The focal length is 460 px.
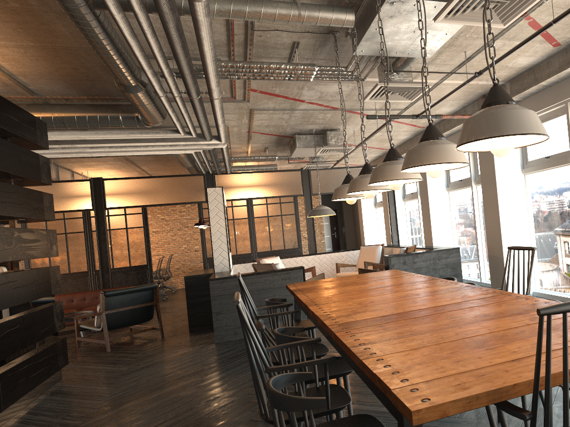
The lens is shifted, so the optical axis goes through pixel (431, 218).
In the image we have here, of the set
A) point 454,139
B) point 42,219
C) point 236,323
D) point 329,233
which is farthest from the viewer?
point 329,233

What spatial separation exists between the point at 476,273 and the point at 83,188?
772 cm

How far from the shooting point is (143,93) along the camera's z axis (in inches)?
175

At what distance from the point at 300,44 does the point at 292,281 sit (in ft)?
10.4

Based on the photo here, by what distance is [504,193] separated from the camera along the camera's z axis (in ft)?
22.5

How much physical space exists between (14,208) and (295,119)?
3.92 m

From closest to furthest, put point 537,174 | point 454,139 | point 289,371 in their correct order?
point 289,371 < point 537,174 < point 454,139

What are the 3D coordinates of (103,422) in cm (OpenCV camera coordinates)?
(-249, 156, 352)

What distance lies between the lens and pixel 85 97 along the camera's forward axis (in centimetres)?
531

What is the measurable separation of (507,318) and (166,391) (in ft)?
11.5

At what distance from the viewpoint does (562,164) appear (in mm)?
6185

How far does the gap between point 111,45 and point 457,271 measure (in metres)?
5.13

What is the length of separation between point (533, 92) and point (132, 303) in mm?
6197

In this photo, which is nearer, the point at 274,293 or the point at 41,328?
the point at 41,328

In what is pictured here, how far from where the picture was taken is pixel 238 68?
4294 millimetres

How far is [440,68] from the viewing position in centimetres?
557

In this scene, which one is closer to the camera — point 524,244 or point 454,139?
point 524,244

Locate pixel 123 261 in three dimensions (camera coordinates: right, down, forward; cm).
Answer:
(-663, 92, 998)

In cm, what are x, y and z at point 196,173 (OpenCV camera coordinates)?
(-512, -97, 1006)

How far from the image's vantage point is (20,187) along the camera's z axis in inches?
167

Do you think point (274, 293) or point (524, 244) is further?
point (524, 244)

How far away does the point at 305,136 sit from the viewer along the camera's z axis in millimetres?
8545

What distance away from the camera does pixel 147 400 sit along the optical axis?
395 cm
